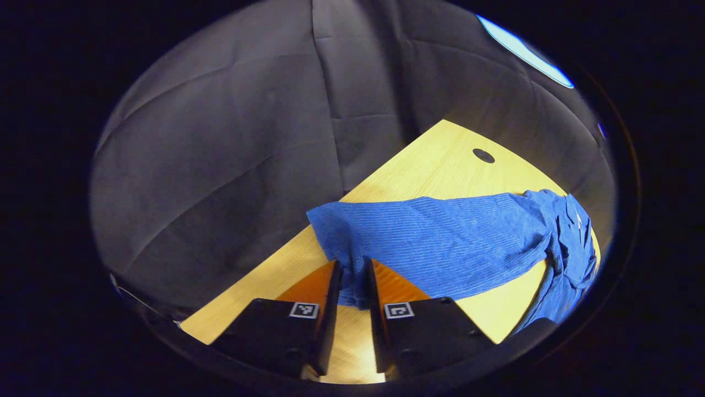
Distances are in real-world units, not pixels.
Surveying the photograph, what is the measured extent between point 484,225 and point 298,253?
0.225 m

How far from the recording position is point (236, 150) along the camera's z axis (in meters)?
0.382

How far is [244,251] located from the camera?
1.930 ft

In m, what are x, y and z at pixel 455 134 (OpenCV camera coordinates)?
(0.270, -0.197, 0.370)

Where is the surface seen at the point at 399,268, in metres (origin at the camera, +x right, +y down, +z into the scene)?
(0.044, 0.070, 0.148)

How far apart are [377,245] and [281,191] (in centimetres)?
48.7

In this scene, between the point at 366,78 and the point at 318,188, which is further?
the point at 318,188

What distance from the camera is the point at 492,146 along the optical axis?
34.1 cm

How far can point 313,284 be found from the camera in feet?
0.328

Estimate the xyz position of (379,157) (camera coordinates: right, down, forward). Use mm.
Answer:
(112, -200, 673)

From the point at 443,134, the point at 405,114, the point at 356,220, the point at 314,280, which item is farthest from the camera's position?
the point at 405,114

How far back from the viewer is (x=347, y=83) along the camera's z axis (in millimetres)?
419

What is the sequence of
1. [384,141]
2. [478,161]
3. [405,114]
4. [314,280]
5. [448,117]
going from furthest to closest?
[384,141]
[405,114]
[448,117]
[478,161]
[314,280]

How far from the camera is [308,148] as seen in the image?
53.7cm

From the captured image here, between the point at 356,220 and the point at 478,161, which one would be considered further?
the point at 478,161

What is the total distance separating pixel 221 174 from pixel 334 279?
47.0 centimetres

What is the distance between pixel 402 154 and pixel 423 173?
6.4 cm

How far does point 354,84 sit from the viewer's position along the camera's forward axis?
0.423m

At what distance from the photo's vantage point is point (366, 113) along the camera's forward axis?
0.511 metres

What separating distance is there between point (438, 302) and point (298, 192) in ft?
1.984

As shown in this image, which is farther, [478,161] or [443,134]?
[443,134]

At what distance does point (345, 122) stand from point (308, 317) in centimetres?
59.4

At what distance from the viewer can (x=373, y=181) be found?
242mm
